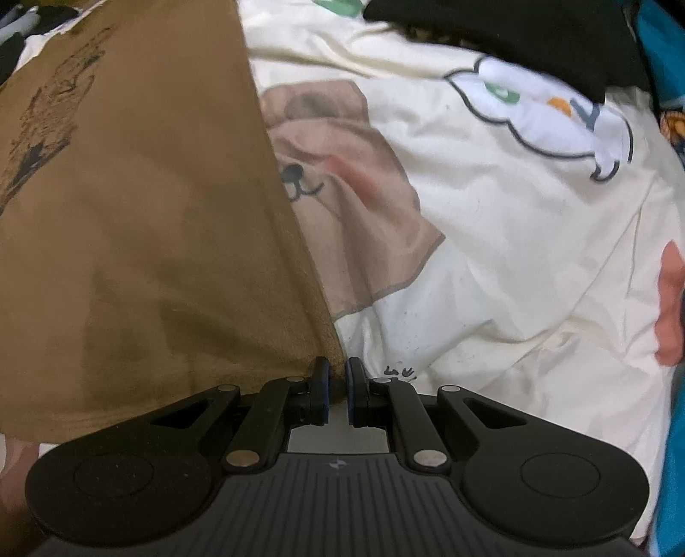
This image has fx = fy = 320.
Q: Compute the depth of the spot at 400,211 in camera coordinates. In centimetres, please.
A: It's about 15.8 centimetres away.
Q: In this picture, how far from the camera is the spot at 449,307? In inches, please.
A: Somewhere near 5.8 inches.
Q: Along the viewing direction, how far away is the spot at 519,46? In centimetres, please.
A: Roughly 15.6 centimetres from the viewpoint.
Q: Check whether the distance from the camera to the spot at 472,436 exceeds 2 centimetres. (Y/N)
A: Y
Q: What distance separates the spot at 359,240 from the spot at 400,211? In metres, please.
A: That's roughly 0.027 metres.
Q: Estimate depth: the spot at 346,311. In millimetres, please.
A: Estimated at 156 millimetres.
